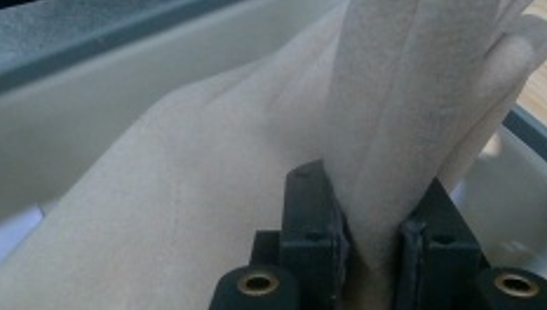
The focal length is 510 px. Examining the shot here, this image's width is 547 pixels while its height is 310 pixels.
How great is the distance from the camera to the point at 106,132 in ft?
0.864

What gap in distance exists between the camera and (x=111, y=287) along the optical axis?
97 millimetres

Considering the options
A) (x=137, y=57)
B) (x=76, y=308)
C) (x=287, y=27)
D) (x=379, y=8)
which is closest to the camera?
(x=379, y=8)

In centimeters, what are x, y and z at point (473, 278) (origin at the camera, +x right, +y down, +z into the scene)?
(2.9, 1.8, 7.0)

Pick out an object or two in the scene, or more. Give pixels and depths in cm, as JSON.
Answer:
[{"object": "grey-rimmed tray", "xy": [106, 73], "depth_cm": 24.7}, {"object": "cloth", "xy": [163, 207], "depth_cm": 10.3}]

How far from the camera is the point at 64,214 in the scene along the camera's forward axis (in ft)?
0.337

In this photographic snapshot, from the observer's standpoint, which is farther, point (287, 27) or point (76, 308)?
point (287, 27)

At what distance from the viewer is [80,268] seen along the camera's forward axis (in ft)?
0.319

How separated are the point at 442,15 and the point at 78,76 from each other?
0.205m

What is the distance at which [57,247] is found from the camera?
9.9cm

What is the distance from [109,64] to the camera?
24.5 centimetres

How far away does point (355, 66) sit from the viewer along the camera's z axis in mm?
81

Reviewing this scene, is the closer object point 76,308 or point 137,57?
point 76,308

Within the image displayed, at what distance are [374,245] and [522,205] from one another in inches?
6.49

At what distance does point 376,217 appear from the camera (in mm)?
83

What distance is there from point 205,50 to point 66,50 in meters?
0.067

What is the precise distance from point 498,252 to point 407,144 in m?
0.187

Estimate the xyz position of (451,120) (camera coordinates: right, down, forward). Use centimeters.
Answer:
(2.7, -0.5, 7.7)
